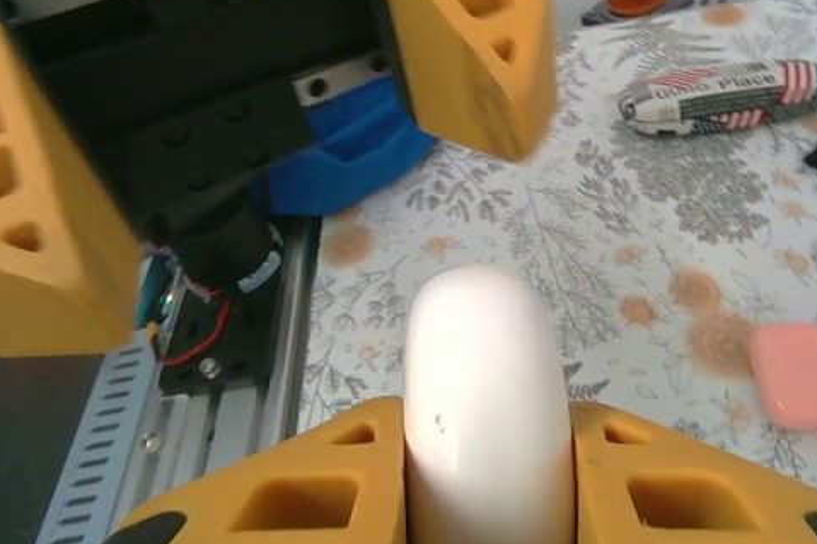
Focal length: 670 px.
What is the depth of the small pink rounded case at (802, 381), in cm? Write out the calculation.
Real size ≈ 5.7 cm
Edge pixels: (787, 322), (814, 428)
Size in the image = √((814 − 787)² + (428 − 322)²) = 109 px
Depth = focal length × real size / size in the image = 670 × 5.7 / 109 = 35.0 cm
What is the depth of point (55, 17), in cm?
15.1
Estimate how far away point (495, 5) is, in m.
0.141
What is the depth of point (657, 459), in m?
0.074
